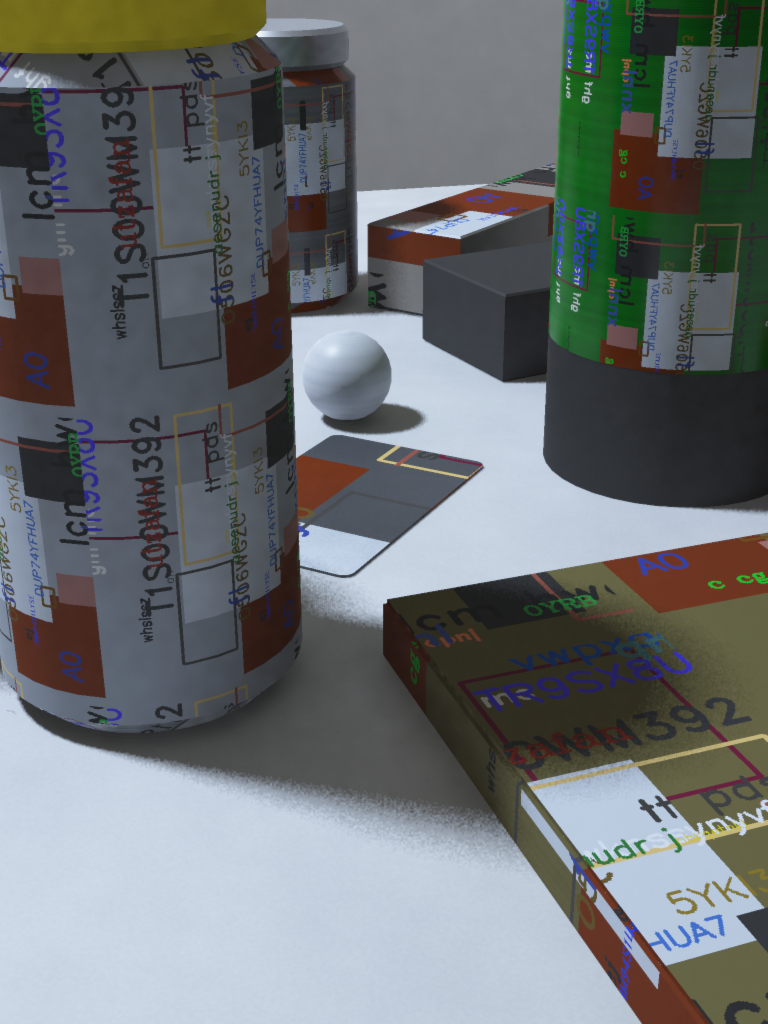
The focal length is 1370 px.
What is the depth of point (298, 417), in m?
0.460
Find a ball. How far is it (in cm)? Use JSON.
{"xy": [346, 375], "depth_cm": 43.8}
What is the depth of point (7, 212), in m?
0.240
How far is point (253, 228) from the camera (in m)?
0.255
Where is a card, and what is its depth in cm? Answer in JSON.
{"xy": [367, 498], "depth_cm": 39.7}
